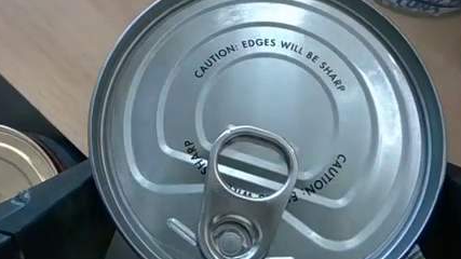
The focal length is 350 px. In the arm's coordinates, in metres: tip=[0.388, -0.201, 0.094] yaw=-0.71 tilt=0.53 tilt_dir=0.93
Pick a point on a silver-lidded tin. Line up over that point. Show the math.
Silver-lidded tin: at (268, 123)
Spot straight below the gripper: (268, 167)
Offset right in the image ≈ -0.001 m
Offset up in the image ≈ 0.010 m
Image right, in the arm's axes = (cos(yaw), sin(yaw)) = (cos(-0.71), sin(-0.71)) = (0.758, -0.652)
Image up, in the arm's axes = (-sin(yaw), cos(yaw)) = (0.652, 0.758)
Move = offset right · image right + offset up · image up = -0.001 · (0.758, -0.652) + 0.010 · (0.652, 0.758) = (0.006, 0.008) m
Target = tip + move = (0.388, -0.201) + (0.006, 0.008) = (0.394, -0.193) m
Distance to move = √(0.006² + 0.008²) = 0.010 m
Already lined up (within 0.02 m)? 0.010 < 0.02, so yes
